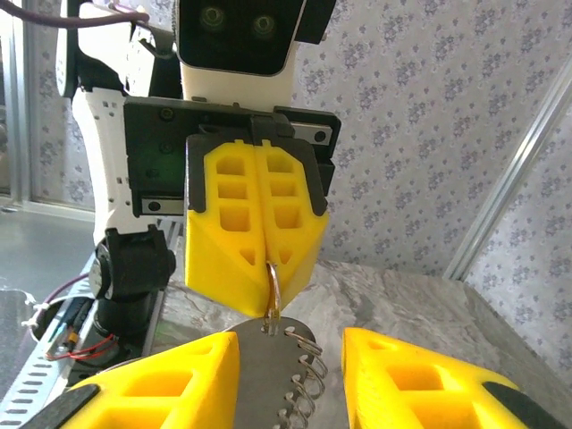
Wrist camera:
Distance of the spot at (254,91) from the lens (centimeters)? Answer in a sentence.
In this image, the depth of the spot at (254,91) is roughly 16.1 centimeters.

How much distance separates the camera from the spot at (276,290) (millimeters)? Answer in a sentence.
From the lens, the spot at (276,290) is about 108 millimeters away.

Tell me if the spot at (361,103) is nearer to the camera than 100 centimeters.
Yes.

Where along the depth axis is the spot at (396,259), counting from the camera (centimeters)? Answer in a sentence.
Relative to the camera, the spot at (396,259) sits at a depth of 90.7 centimeters.

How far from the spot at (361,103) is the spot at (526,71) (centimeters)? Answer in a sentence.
The distance separating the spot at (526,71) and the spot at (361,103) is roughly 36.7 centimeters.

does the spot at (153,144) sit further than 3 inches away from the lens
Yes.

